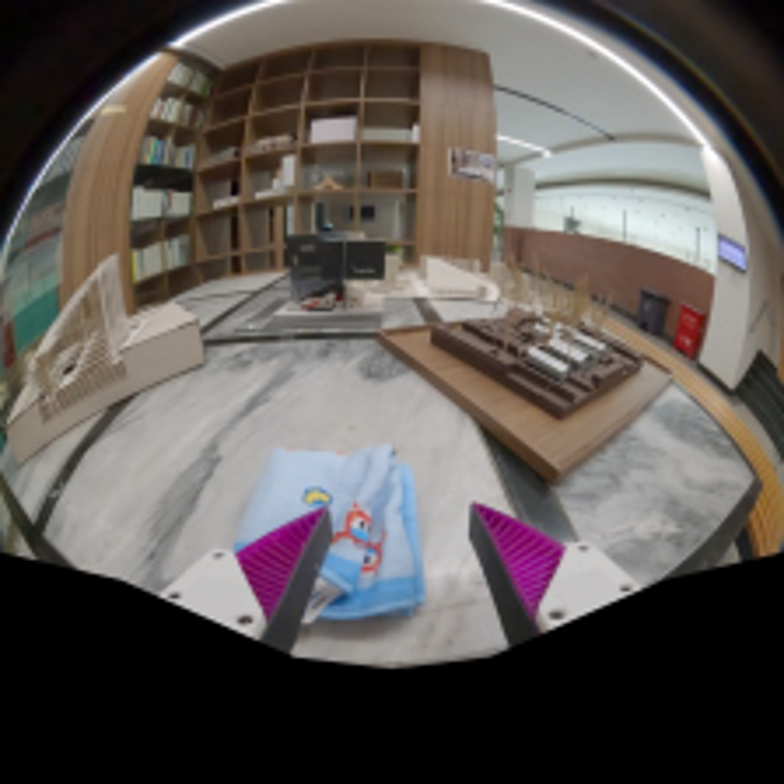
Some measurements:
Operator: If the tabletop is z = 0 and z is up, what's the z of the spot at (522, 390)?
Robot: 1.6 centimetres
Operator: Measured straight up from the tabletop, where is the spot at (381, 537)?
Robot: 3.6 centimetres
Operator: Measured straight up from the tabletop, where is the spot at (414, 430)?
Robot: 0.0 centimetres
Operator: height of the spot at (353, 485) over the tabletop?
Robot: 3.9 centimetres
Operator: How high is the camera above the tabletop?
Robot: 21.0 centimetres
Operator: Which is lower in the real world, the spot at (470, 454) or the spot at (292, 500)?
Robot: The spot at (470, 454)
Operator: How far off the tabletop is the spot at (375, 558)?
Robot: 3.4 centimetres
